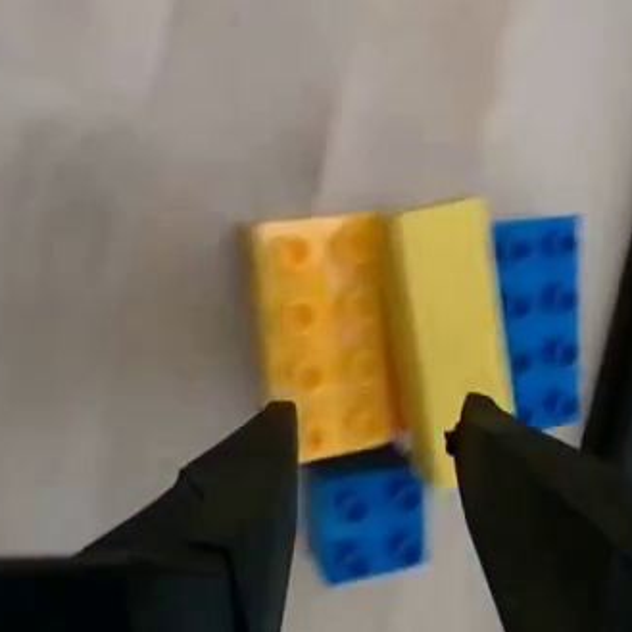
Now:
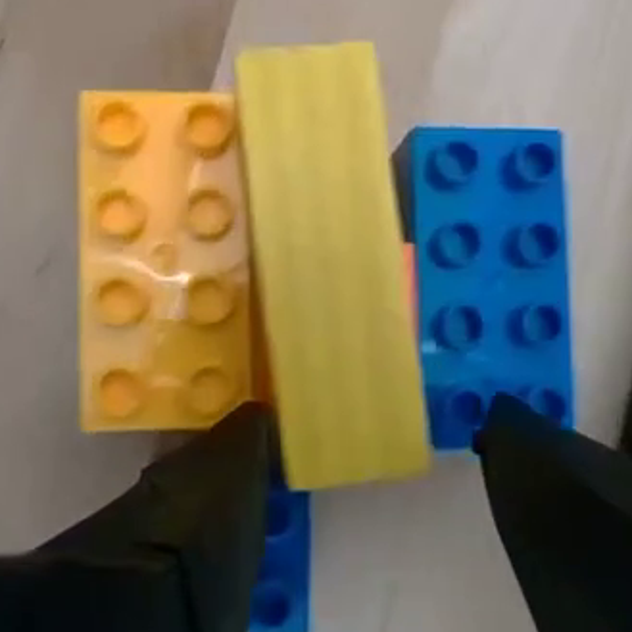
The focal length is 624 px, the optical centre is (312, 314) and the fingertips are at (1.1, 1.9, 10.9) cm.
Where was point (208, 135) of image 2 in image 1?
[346, 247]
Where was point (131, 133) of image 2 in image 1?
[296, 253]
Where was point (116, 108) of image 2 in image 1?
[284, 237]
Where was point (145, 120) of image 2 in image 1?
[307, 244]
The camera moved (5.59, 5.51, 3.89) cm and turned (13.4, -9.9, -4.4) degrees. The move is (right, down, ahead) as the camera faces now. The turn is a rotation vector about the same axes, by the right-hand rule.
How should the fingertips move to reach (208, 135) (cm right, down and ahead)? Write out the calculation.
Same point in image 1: (346, 247)
Lens distortion: small
Corrected for the turn = (346, 247) rotated by (-13.4, 9.9, 4.4) degrees = (456, 401)
Shift in y = 401 - 135 = 266 px
Pixels from centre = 401 - 314 = 87 px
Depth = (focal length * move down - pixels from centre * move ahead) / shift = (624 * 5.51 - 87 * 3.89) / 266 = (3438.24 - 338.43) / 266 = 3099.81 / 266 = 11.7 cm
Right of the camera = (x - centre x) * depth / focal length = (208 - 312) * 11.7 / 624 = -1.9 cm
Down from the camera = (y - centre y) * depth / focal length = (135 - 314) * 11.7 / 624 = -3.4 cm
Offset = (right, down, depth) - fingertips = (-1.9, -3.4, 11.7) - (1.1, 1.9, 10.9) = (-3.0, -5.3, 0.8) cm
Between the fingers? no
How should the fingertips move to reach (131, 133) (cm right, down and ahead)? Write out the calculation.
Same point in image 1: (296, 253)
Lens distortion: small
Corrected for the turn = (296, 253) rotated by (-13.4, 9.9, 4.4) degrees = (404, 403)
Shift in x = 404 - 131 = 273 px
Pixels from centre = 404 - 312 = 92 px
Depth = (focal length * move right - pixels from centre * move ahead) / shift = (624 * 5.59 - 92 * 3.89) / 273 = (3488.16 - 357.88) / 273 = 3130.28 / 273 = 11.5 cm
Right of the camera = (x - centre x) * depth / focal length = (131 - 312) * 11.5 / 624 = -3.3 cm
Down from the camera = (y - centre y) * depth / focal length = (133 - 314) * 11.5 / 624 = -3.3 cm
Offset = (right, down, depth) - fingertips = (-3.3, -3.3, 11.5) - (1.1, 1.9, 10.9) = (-4.4, -5.2, 0.6) cm
Between the fingers? no
